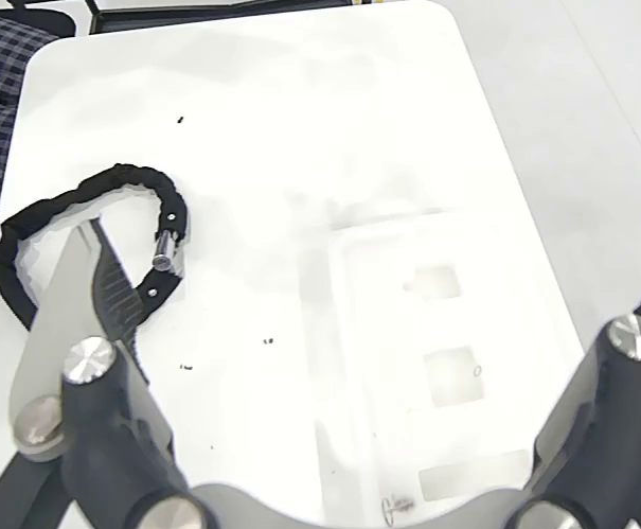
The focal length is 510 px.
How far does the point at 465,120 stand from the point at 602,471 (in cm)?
59.3

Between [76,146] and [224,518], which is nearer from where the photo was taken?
[224,518]

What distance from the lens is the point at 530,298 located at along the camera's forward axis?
0.491 m

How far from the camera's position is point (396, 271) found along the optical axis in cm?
51.1

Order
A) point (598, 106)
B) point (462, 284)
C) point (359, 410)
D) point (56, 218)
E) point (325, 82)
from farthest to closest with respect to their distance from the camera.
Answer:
point (598, 106), point (325, 82), point (56, 218), point (462, 284), point (359, 410)

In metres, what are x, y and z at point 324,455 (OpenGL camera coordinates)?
(0.003, -0.171, -0.484)

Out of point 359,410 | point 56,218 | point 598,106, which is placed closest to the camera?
point 359,410

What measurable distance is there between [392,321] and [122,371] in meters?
0.416

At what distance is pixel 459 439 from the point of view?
1.480 ft

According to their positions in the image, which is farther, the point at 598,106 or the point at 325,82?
the point at 598,106

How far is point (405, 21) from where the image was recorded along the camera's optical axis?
0.677m

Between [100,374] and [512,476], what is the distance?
431 millimetres

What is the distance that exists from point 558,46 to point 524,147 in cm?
46.1

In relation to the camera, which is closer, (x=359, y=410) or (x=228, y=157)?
(x=359, y=410)

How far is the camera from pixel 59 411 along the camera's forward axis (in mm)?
91

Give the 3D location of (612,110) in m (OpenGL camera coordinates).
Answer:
(0.868, 0.453, -1.367)

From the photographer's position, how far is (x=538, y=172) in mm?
1304

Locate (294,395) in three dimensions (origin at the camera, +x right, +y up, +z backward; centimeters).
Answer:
(-2.6, -12.2, -50.5)

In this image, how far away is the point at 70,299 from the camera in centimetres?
10.6

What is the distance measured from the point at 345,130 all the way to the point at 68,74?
1.255ft

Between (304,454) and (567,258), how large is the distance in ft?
3.153

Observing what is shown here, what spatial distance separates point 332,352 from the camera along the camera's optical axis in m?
0.518

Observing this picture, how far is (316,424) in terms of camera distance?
0.495 metres
